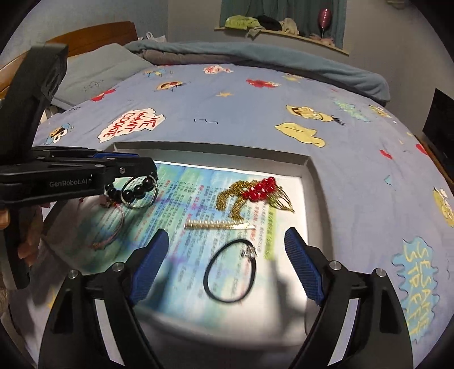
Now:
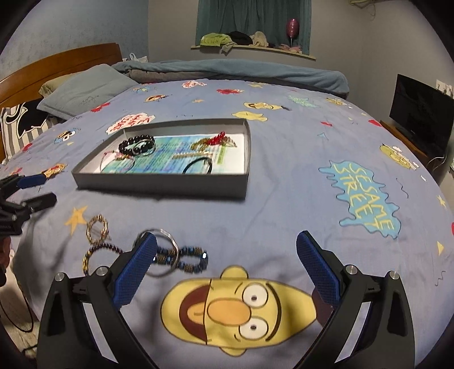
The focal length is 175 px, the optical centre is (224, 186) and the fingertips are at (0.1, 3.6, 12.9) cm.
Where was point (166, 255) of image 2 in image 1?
out of view
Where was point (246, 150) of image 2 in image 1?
[314, 228]
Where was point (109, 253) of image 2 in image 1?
out of view
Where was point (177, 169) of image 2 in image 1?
[194, 261]
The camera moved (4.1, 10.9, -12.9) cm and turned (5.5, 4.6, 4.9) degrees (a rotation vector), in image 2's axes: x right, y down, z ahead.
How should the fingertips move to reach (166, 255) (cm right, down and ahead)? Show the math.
Match in image 1: out of view, so can't triangulate
Depth ≈ 15.4 cm
Right of the camera ≈ -5.7 cm
Down from the camera ≈ 6.7 cm
From the fingertips = (right, down, depth) − fingertips = (-5.7, 6.7, 15.4) − (0.1, 3.6, 12.9) = (-5.8, 3.1, 2.5) cm
Between the fingers? no
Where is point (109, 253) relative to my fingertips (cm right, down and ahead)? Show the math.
Match in image 1: out of view, so can't triangulate
Depth ≈ 15.5 cm
Right of the camera ≈ -13.0 cm
Down from the camera ≈ 7.6 cm
From the fingertips = (right, down, depth) − fingertips = (-13.0, 7.6, 15.5) − (0.1, 3.6, 12.9) = (-13.1, 4.0, 2.6) cm
Between the fingers? no
